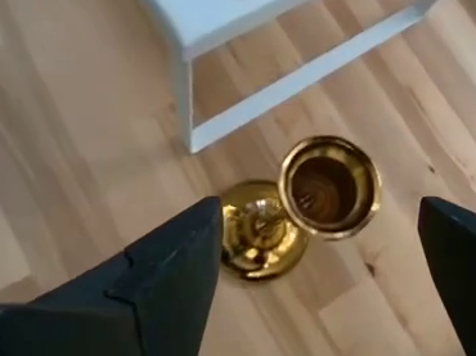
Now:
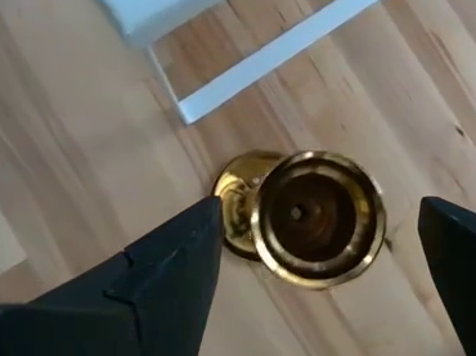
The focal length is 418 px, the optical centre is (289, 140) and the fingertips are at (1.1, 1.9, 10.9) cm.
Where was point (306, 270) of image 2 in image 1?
[322, 228]
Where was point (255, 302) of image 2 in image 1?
[246, 321]
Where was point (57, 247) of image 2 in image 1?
[61, 262]
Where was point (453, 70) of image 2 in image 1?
[425, 118]
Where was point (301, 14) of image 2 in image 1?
[294, 64]
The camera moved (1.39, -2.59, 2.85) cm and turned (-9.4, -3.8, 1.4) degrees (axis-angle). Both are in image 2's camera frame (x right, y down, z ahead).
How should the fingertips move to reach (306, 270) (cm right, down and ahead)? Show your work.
Match in image 1: (322, 228)
Lens distortion: small
With the camera's turn undone = (322, 228) rotated by (9.4, 3.8, -1.4) degrees = (350, 157)
Disparity in y = 157 - 270 = -113 px
Pixels from centre = 157 - 140 = 17 px
Depth = (focal length * move down - pixels from centre * move ahead) / disparity = (418 * (-2.59) - 17 * 2.85) / (-113) = (-1082.62 - 48.45) / (-113) = -1131.07 / (-113) = 10.0 cm
Right of the camera = (x - centre x) * depth / focal length = (306 - 289) * 10.0 / 418 = 0.4 cm
Down from the camera = (y - centre y) * depth / focal length = (270 - 140) * 10.0 / 418 = 3.1 cm
Offset = (right, down, depth) - fingertips = (0.4, 3.1, 10.0) - (1.1, 1.9, 10.9) = (-0.7, 1.2, -0.9) cm
Would closing now pinch that exact spot? yes
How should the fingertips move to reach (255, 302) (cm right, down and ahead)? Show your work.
Match in image 1: (246, 321)
Lens distortion: small
With the camera's turn undone = (246, 321) rotated by (9.4, 3.8, -1.4) degrees = (279, 244)
Disparity in y = 244 - 302 = -58 px
Pixels from centre = 244 - 140 = 104 px
Depth = (focal length * move down - pixels from centre * move ahead) / disparity = (418 * (-2.59) - 104 * 2.85) / (-58) = (-1082.62 - 296.4) / (-58) = -1379.02 / (-58) = 23.8 cm
Right of the camera = (x - centre x) * depth / focal length = (255 - 289) * 23.8 / 418 = -1.9 cm
Down from the camera = (y - centre y) * depth / focal length = (302 - 140) * 23.8 / 418 = 9.2 cm
Offset = (right, down, depth) - fingertips = (-1.9, 9.2, 23.8) - (1.1, 1.9, 10.9) = (-3.0, 7.3, 12.9) cm
Would closing now pinch that exact spot? no
